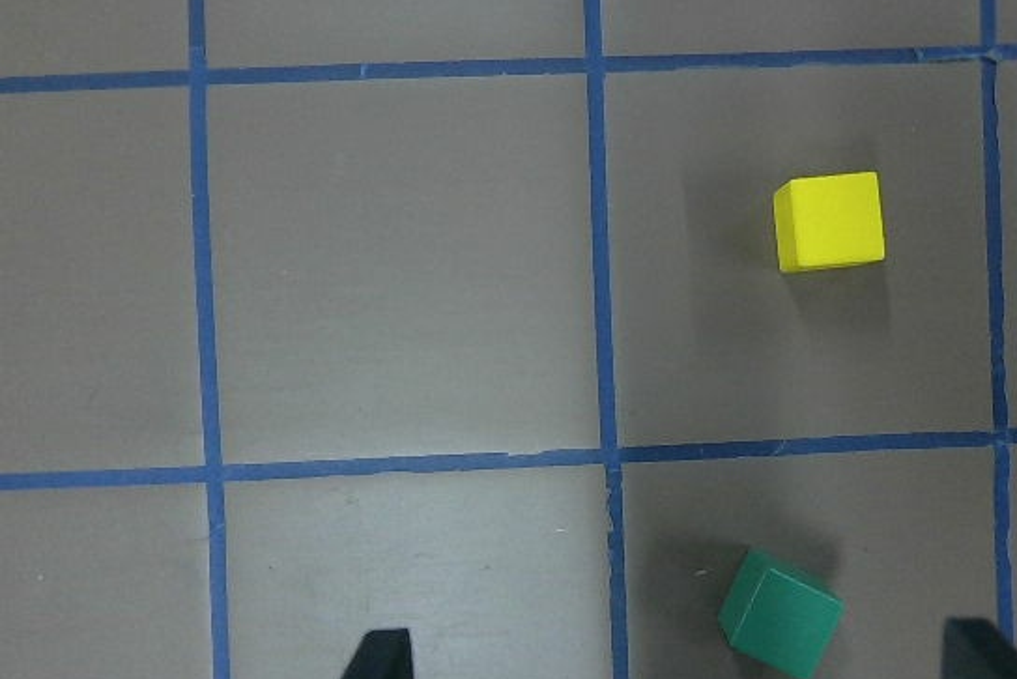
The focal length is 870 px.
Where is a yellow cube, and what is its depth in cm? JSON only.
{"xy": [829, 216], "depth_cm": 48.2}
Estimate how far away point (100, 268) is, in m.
0.519
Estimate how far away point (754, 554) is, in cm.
52.1
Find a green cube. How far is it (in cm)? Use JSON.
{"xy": [778, 618], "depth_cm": 48.0}
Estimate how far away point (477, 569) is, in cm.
52.6
